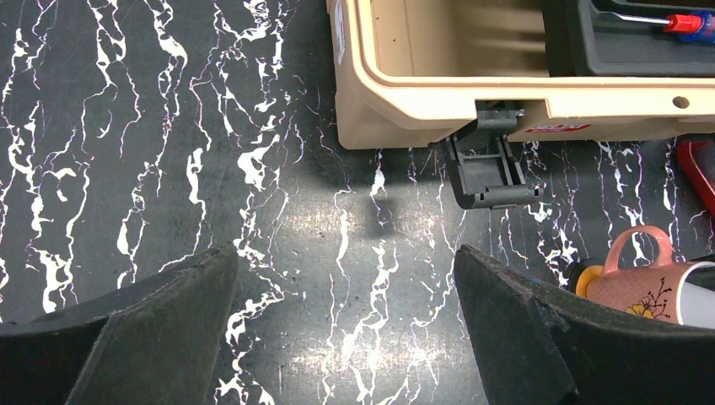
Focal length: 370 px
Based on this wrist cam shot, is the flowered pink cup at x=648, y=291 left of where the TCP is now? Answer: Nope
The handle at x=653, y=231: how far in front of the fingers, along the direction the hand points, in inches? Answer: 4.4 in
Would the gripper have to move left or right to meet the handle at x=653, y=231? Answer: Right
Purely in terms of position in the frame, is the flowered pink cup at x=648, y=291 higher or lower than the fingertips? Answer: Lower
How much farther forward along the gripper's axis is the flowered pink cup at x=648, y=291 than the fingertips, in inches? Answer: 2.5 in
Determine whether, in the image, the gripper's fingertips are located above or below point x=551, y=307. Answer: Above
